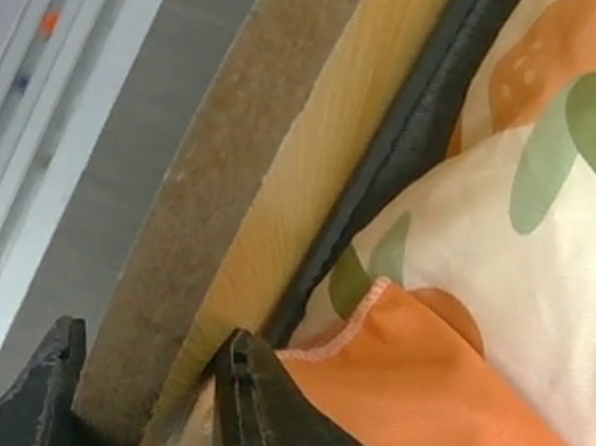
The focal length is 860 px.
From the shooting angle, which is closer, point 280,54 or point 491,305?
point 280,54

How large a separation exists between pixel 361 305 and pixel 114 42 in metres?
0.232

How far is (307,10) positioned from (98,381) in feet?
0.170

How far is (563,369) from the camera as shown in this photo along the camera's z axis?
17.8 centimetres

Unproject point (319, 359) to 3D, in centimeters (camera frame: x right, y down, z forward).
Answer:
(0.4, 3.1, 20.0)

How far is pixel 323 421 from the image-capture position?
10.2 cm

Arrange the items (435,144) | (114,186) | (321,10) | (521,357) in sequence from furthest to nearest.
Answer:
1. (114,186)
2. (435,144)
3. (521,357)
4. (321,10)

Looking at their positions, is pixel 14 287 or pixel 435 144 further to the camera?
pixel 14 287

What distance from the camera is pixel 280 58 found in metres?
0.100

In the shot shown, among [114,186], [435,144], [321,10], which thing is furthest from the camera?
[114,186]

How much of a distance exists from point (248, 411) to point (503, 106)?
0.119 m

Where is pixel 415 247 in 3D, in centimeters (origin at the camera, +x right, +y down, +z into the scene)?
(2.5, 0.6, 19.7)

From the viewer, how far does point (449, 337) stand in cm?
19.1

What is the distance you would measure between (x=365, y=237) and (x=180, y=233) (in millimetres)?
110

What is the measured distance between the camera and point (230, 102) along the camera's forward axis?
3.99 inches

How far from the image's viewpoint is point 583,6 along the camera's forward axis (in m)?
0.194

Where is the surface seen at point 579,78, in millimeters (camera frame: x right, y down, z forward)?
(57, -30, 189)

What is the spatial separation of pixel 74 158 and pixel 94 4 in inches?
3.00

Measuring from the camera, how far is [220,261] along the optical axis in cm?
10.1

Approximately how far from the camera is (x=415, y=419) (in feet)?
0.603

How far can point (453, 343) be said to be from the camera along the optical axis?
191 millimetres
